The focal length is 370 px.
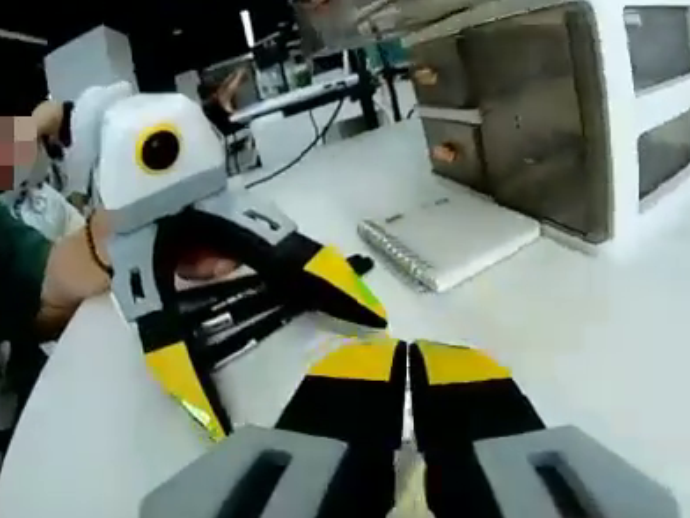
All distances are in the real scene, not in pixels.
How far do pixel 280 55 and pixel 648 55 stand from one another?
4.613 meters

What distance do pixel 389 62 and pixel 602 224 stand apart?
1956 mm

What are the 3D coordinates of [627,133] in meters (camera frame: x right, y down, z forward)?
(0.140, -0.057, 0.138)

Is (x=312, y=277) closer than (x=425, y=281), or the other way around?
(x=312, y=277)

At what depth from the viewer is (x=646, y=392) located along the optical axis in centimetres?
9.7

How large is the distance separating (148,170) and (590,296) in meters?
0.227

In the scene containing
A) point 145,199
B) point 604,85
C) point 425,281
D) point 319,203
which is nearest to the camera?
point 604,85

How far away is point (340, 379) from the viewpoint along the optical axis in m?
0.088

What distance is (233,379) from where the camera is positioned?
0.187 metres

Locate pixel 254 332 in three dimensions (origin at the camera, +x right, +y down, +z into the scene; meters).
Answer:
(-0.053, 0.044, 0.209)

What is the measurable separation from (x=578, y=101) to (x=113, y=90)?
25.1 cm

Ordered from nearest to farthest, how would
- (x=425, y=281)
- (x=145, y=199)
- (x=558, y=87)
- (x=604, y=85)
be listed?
(x=604, y=85) → (x=558, y=87) → (x=145, y=199) → (x=425, y=281)

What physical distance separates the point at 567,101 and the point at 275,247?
0.166 metres

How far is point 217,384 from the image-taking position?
0.608ft

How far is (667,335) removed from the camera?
0.360 feet

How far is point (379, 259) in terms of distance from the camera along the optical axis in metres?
0.256

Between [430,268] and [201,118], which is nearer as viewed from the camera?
[201,118]

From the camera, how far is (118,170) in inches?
6.23

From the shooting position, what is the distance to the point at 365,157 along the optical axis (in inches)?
21.60

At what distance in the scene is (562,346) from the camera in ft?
0.447

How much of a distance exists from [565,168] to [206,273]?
23.2cm

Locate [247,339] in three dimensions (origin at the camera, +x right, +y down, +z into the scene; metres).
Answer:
(-0.057, 0.048, 0.207)
